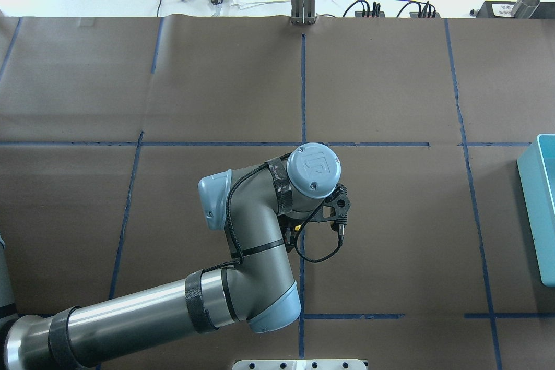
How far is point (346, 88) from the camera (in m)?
0.961
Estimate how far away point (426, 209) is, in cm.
84.4
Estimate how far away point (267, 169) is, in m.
0.503
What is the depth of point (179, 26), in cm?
101.9
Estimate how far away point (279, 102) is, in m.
0.941
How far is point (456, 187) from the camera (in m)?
0.862
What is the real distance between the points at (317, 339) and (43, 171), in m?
0.744
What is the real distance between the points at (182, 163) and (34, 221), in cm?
34.5
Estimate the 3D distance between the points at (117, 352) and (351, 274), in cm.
46.8
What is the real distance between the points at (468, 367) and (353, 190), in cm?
43.2
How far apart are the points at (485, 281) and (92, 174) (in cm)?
92.6
